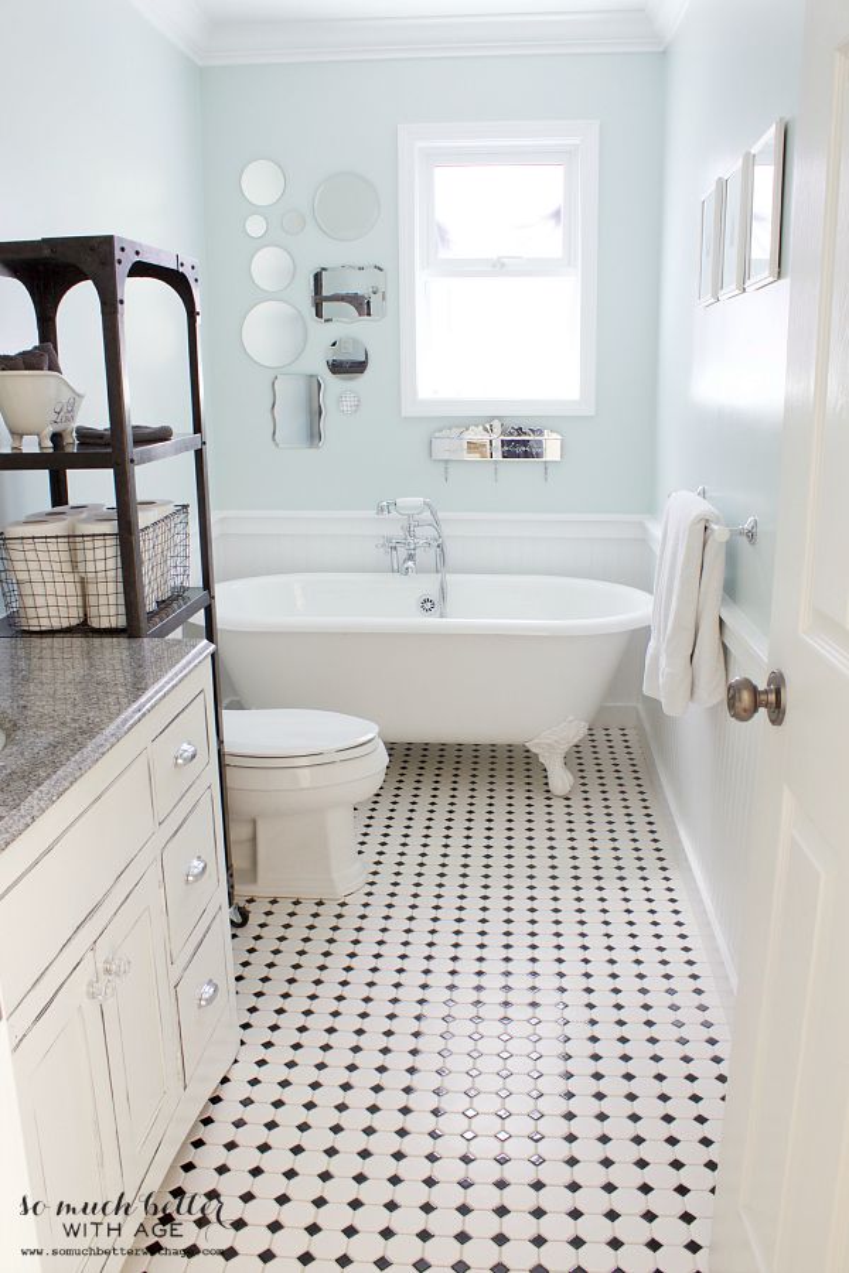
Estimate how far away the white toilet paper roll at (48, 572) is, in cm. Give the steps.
Edge pixels: (36, 515), (49, 632)
Actual span ≈ 23.5 cm
Span in the image = sqrt((49 - 36)^2 + (632 - 515)^2) = 118 px
Focal length ≈ 1100 px
Depth = focal length * actual span / span in the image = 1100 * 23.5 / 118 = 219.1 cm
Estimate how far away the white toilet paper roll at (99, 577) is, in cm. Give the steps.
Edge pixels: (93, 511), (104, 630)
Actual span ≈ 24.3 cm
Span in the image = sqrt((104 - 93)^2 + (630 - 511)^2) = 120 px
Depth = focal length * actual span / span in the image = 1100 * 24.3 / 120 = 222.8 cm
